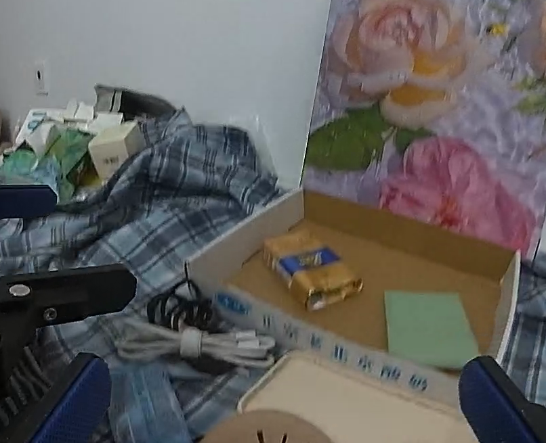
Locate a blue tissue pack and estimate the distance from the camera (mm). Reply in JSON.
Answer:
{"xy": [152, 429], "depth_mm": 193}

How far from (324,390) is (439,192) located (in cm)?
26.1

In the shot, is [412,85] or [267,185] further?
[267,185]

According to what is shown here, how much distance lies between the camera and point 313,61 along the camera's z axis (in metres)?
0.52

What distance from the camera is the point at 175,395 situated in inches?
9.08

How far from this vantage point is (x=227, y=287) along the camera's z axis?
29.6 cm

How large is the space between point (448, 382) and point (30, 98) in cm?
122.5

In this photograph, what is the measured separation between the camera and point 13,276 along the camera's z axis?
0.12m

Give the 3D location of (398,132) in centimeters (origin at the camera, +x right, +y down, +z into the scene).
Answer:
(13.8, -9.9, 43.9)

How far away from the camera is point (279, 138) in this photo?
23.59 inches

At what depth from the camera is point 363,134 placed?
1.524ft

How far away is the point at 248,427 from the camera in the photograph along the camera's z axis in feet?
0.61

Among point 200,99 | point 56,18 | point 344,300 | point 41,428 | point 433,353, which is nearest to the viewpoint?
point 41,428

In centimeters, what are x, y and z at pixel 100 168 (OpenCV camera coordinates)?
(-23.7, -7.4, 53.7)

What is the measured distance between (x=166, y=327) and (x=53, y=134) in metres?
0.34

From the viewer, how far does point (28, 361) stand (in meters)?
0.23

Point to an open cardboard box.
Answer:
[216,268]

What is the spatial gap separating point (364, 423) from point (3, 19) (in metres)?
1.45

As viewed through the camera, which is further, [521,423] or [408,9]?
[408,9]

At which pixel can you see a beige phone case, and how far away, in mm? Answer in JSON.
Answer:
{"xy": [351, 415], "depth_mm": 235}
